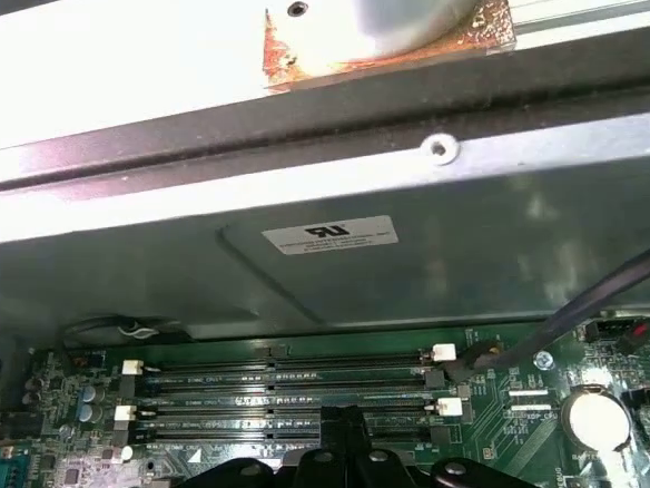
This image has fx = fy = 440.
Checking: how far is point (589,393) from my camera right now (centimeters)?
16.7 centimeters
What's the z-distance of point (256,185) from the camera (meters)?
0.065 meters
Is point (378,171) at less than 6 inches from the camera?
yes
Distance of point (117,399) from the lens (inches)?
8.6 inches
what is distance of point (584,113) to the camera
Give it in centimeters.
5.7 centimeters
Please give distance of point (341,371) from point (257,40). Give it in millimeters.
234 millimeters
